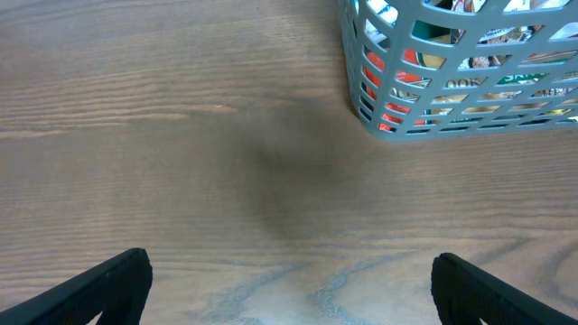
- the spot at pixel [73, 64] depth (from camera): 40 centimeters
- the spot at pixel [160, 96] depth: 38 centimeters
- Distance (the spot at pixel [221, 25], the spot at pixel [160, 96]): 13 centimeters
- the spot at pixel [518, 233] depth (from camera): 29 centimeters
